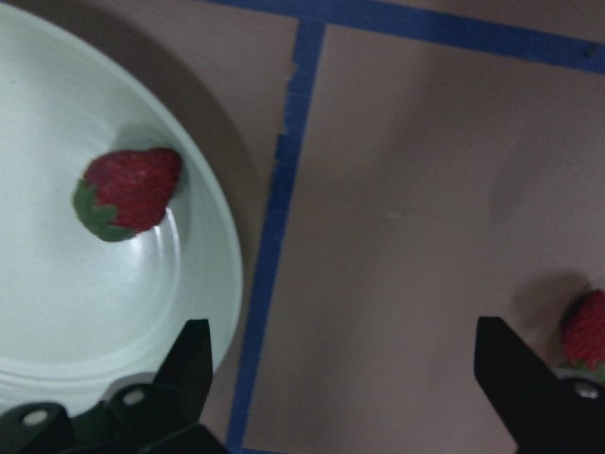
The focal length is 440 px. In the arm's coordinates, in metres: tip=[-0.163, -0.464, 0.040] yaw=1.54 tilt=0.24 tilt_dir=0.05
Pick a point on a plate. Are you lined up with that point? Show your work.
Plate: at (95, 311)
Going straight down, the gripper lands at: (335, 271)
Offset right in the image ≈ -0.108 m
Offset up in the image ≈ -0.015 m
Image right, in the arm's axes = (cos(yaw), sin(yaw)) = (cos(1.54), sin(1.54)) = (0.031, 1.000)
Image up, in the arm's axes = (-sin(yaw), cos(yaw)) = (-1.000, 0.031)
Move = offset right × image right + offset up × image up = -0.108 × (0.031, 1.000) + (-0.015) × (-1.000, 0.031) = (0.012, -0.108) m
Target = tip + move = (-0.163, -0.464) + (0.012, -0.108) = (-0.151, -0.572) m
Length of the move = √(0.012² + (-0.108)²) = 0.109 m
Lined up (within 0.02 m)? 0.109 ≥ 0.02, so no
